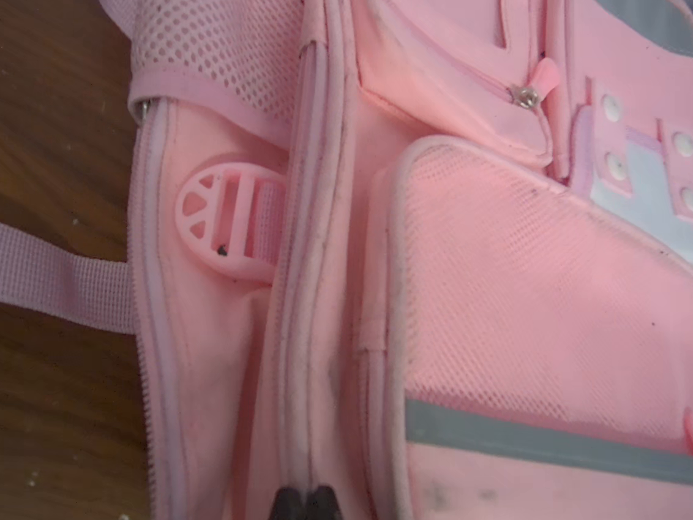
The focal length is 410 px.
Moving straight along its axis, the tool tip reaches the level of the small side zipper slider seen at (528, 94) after 0.136 m.
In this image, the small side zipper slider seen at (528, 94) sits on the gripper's right.
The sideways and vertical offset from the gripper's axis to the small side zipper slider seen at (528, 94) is 0.109 m right and 0.056 m up.
